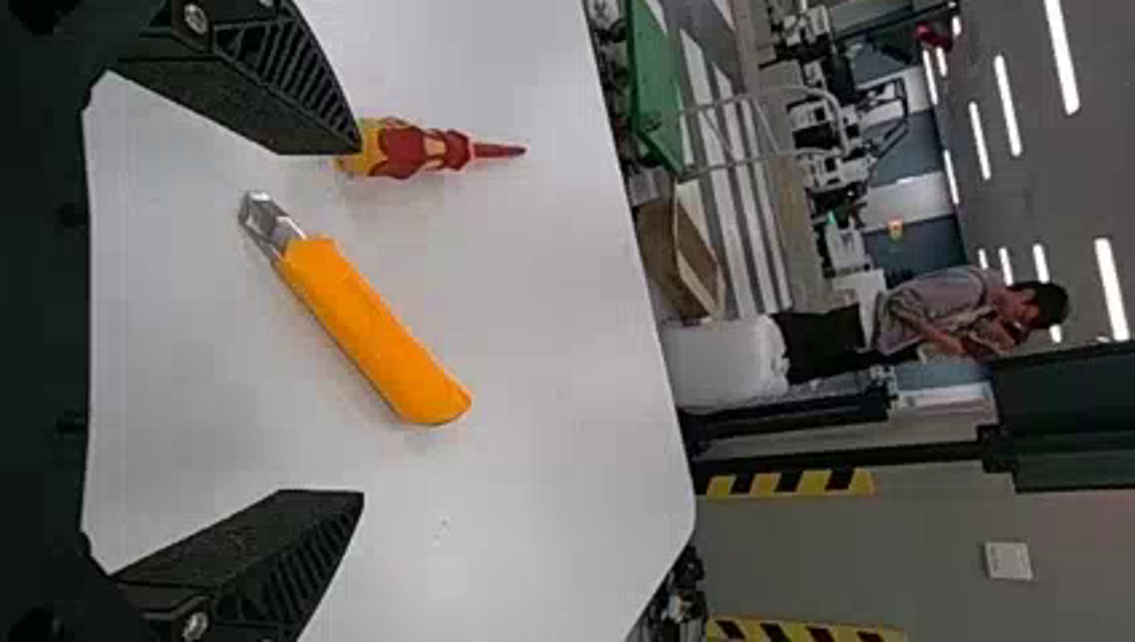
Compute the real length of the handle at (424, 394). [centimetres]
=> 11.9 centimeters.
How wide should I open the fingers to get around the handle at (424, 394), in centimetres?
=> 2.7 centimeters.
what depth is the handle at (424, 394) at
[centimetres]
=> 30.0 centimeters.
